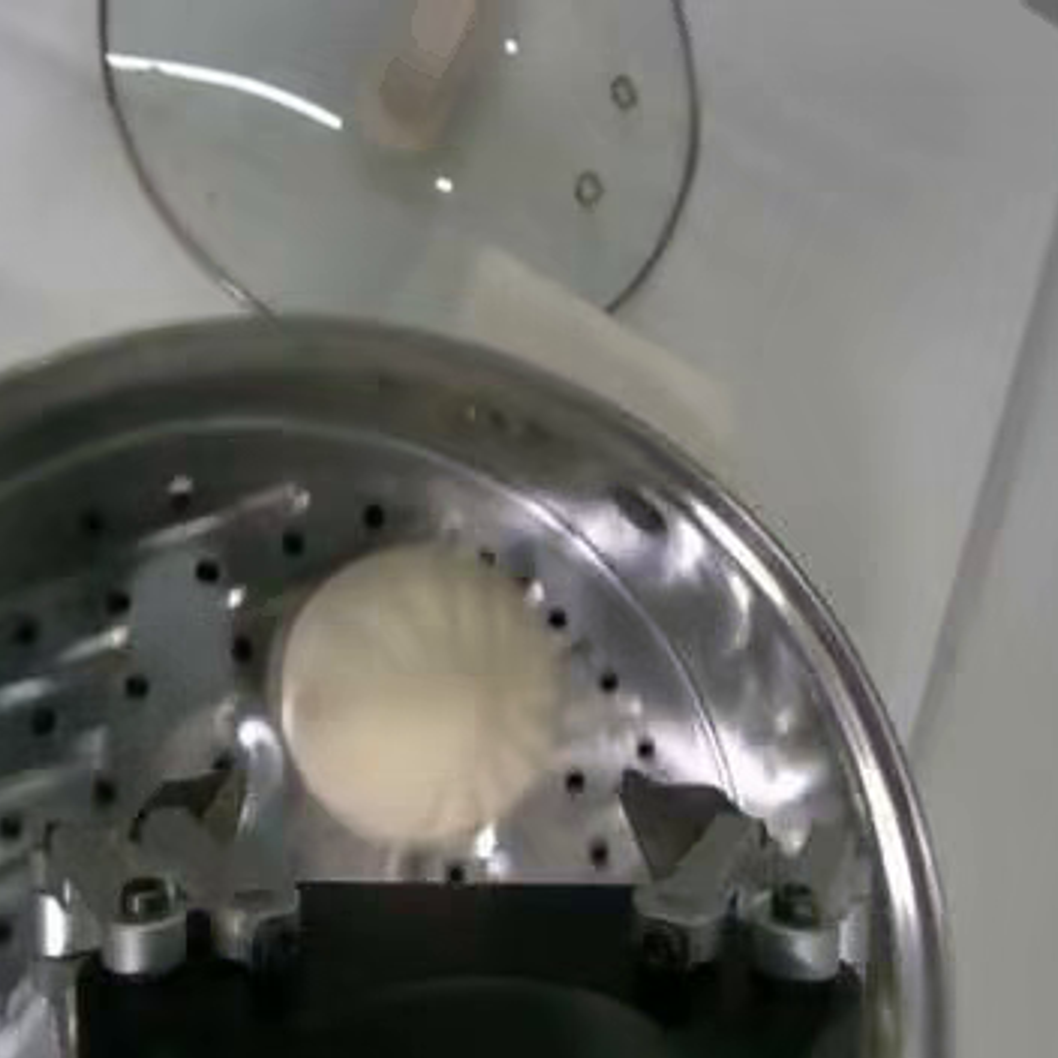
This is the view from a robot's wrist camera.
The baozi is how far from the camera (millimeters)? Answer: 235
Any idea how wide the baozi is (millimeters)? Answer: 74
